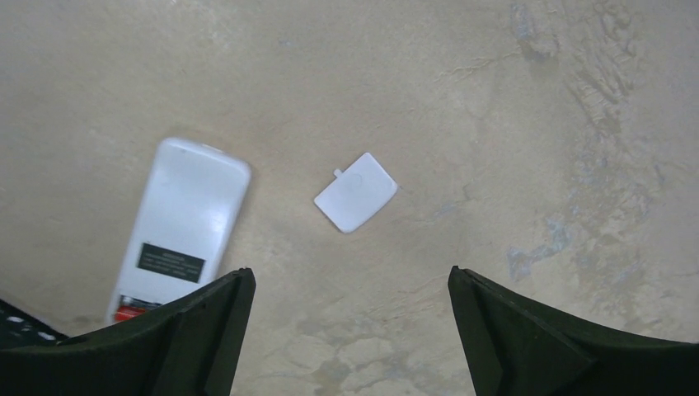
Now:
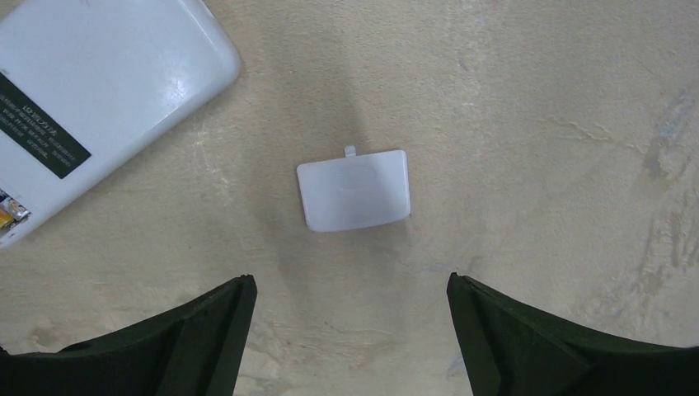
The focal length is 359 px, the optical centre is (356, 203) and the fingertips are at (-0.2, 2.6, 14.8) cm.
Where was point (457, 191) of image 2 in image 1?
[419, 154]
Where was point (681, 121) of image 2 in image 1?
[527, 19]
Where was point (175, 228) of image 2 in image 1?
[270, 281]
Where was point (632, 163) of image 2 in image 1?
[519, 63]
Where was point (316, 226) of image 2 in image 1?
[347, 229]
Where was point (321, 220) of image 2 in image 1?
[348, 224]
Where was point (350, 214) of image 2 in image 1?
[362, 208]
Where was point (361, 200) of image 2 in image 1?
[363, 196]
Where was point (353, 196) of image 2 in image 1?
[356, 197]
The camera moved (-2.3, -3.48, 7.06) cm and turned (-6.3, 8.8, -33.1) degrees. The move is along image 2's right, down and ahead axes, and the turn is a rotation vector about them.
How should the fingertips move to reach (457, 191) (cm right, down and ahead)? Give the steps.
Same point in image 1: (419, 154)
Lens distortion: small
Without the rotation = (419, 154) rotated by (6.3, -8.8, 33.1) degrees = (394, 144)
Parallax in x = 394 − 457 = -63 px
Pixels from centre = 394 − 356 = 38 px
Depth = (focal length × move right − pixels from centre × move ahead) ÷ parallax = (359 × (-2.3) − 38 × 7.06) ÷ (-63) = (-825.7 − 268.28) ÷ (-63) = -1093.98 ÷ (-63) = 17.4 cm
Right of the camera = (x − centre x) × depth ÷ focal length = (457 − 356) × 17.4 ÷ 359 = 4.9 cm
Down from the camera = (y − centre y) × depth ÷ focal length = (191 − 203) × 17.4 ÷ 359 = -0.6 cm
Offset = (right, down, depth) − fingertips = (4.9, -0.6, 17.4) − (-0.2, 2.6, 14.8) = (5.1, -3.2, 2.6) cm
Between the fingers? no
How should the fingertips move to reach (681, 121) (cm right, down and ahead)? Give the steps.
Same point in image 1: (527, 19)
Lens distortion: small
Without the rotation = (527, 19) rotated by (6.3, -8.8, 33.1) degrees = (551, 93)
Parallax in x = 551 − 681 = -130 px
Pixels from centre = 551 − 356 = 195 px
Depth = (focal length × move right − pixels from centre × move ahead) ÷ parallax = (359 × (-2.3) − 195 × 7.06) ÷ (-130) = (-825.7 − 1376.7) ÷ (-130) = -2202.4 ÷ (-130) = 16.9 cm
Right of the camera ≈ 15.5 cm
Down from the camera ≈ -3.9 cm
Offset = (right, down, depth) − fingertips = (15.5, -3.9, 16.9) − (-0.2, 2.6, 14.8) = (15.7, -6.5, 2.1) cm
Between the fingers? no
